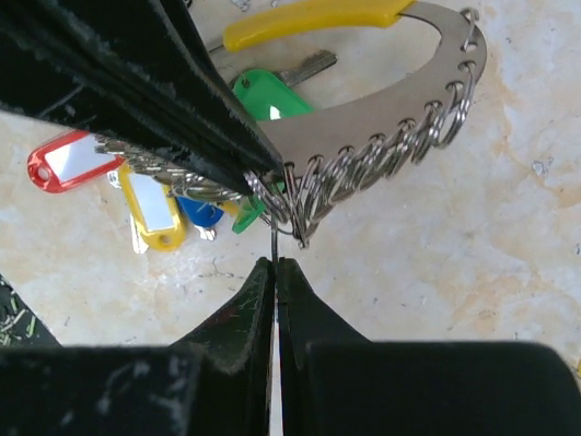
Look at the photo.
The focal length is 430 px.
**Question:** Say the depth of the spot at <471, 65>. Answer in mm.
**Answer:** I'd say 120 mm.

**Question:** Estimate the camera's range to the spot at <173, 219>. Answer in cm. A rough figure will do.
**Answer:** Roughly 20 cm from the viewpoint.

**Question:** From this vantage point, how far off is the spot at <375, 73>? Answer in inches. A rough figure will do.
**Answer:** About 8 in from the camera.

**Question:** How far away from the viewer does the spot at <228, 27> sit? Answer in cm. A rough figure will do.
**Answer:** That's 18 cm.

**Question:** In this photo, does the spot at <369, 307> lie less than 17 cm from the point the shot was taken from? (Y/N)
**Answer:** N.

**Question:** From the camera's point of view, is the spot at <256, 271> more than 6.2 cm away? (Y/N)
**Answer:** Y.

